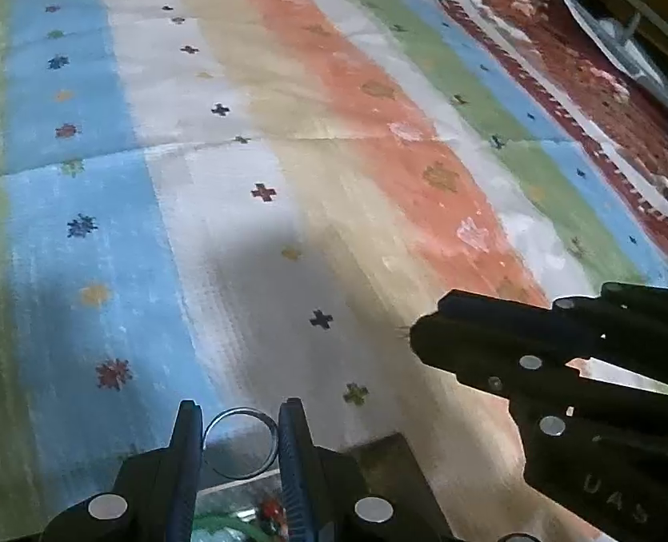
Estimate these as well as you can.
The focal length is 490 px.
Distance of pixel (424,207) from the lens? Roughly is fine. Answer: 44 centimetres.
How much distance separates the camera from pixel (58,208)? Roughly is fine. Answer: 32 centimetres.
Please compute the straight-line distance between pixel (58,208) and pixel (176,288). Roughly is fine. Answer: 11 centimetres.
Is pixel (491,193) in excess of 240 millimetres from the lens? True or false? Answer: True.
